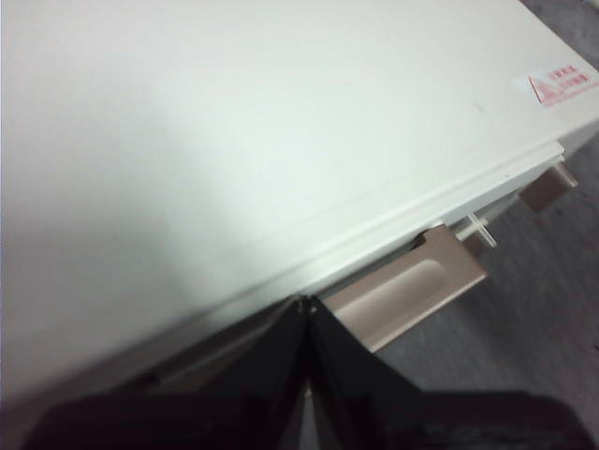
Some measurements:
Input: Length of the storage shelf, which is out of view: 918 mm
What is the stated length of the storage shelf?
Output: The stated length of the storage shelf is 918 mm.
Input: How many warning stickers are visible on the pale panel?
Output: There is one warning sticker visible.
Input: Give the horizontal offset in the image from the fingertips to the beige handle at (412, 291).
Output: Right: 3.7 centimetres.
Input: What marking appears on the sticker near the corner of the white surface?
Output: A red triangle beside red lettering
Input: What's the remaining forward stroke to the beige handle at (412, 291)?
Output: 2.9 centimetres.
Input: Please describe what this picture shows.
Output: The picture shows a close view of a large, smooth, pale panel with a brownish-beige metallic fitting along its edge, above a dark grey surface, with a blurred dark gripper in the foreground.
